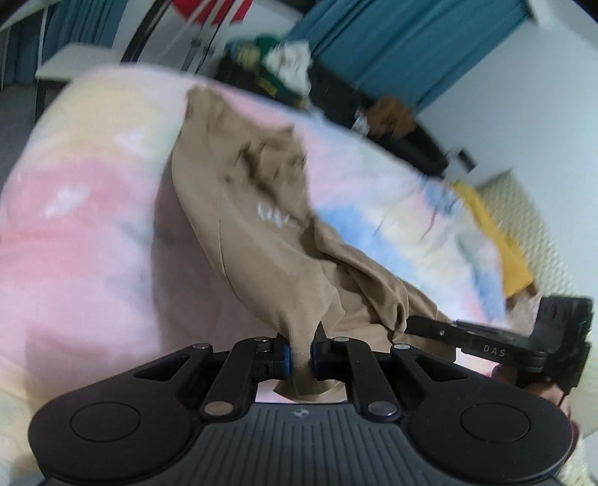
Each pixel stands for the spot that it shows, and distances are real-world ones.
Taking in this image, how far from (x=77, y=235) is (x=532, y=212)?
2039 mm

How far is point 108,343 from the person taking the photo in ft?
0.75

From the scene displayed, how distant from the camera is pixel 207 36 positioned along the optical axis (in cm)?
101.7

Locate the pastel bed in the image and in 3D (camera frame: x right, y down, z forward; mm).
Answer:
[93, 232], at (-258, -29, 275)

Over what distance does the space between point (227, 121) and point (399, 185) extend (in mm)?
694

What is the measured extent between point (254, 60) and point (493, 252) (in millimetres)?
1620

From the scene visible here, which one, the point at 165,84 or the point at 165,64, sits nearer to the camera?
the point at 165,84

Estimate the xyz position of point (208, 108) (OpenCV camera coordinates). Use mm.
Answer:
(-198, -310, 510)

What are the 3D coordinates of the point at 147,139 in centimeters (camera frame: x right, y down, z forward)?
(-26.7, -20.0, 39.9)

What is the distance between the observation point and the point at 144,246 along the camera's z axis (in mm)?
313

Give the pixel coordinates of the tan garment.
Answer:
[239, 224]

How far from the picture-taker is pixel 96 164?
31.7cm

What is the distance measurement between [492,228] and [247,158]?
1518mm

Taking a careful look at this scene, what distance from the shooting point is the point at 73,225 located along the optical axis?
0.26 metres

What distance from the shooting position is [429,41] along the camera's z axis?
4.842ft

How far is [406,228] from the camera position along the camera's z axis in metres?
0.82

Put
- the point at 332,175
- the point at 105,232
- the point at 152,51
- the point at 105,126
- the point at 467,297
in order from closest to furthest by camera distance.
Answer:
1. the point at 105,232
2. the point at 105,126
3. the point at 332,175
4. the point at 467,297
5. the point at 152,51

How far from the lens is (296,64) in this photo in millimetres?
1235

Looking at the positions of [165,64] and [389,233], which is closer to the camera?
[389,233]
